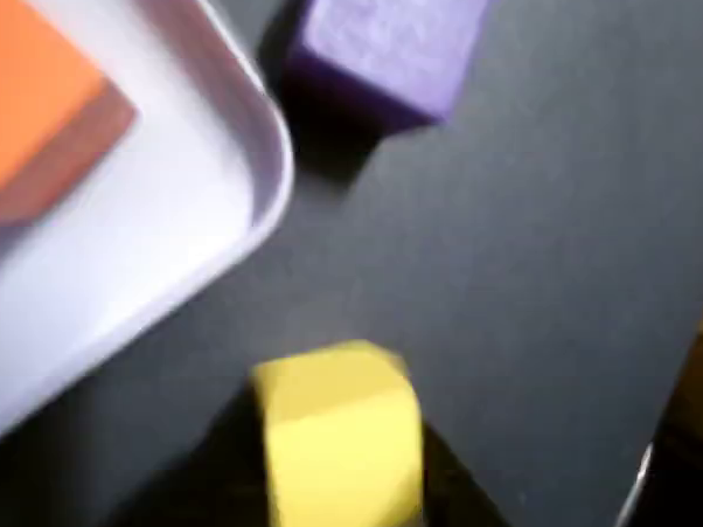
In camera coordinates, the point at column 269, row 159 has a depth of 7.2 cm.
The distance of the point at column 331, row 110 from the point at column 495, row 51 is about 3.9 cm.
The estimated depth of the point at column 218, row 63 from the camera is 6.6 cm.
